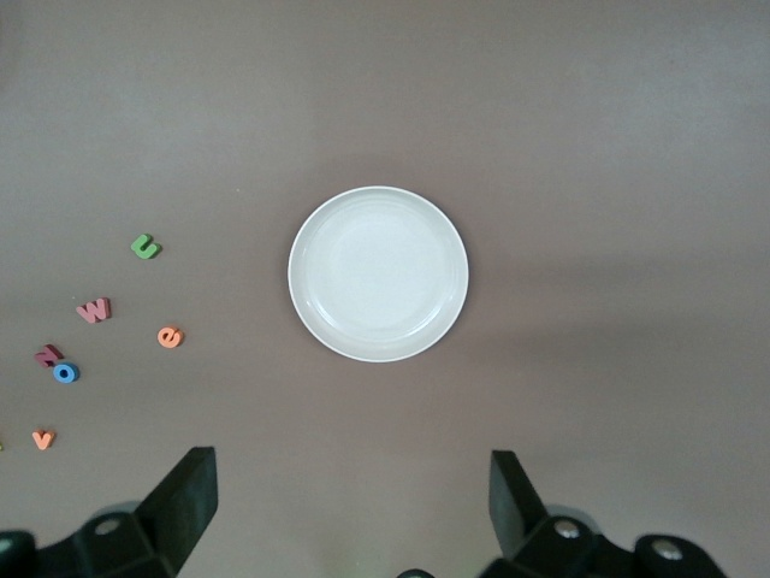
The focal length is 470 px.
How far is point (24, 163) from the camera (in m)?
0.51
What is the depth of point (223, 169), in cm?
51.2
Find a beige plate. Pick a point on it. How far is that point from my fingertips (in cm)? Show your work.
Where the fingertips would meet: pixel (357, 460), depth ≈ 16.4 cm
Beige plate: pixel (378, 272), depth ≈ 53.5 cm
Forward = object depth - fingertip depth = 53.5 - 16.4 = 37.1 cm
Right of the fingertips ≈ 0.0 cm
Down from the fingertips ≈ -8.0 cm
Distance = √(forward² + right² + down²) = √(37.1² + 0.0² + (-8.0)²) = 38.0 cm
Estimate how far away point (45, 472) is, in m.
0.61
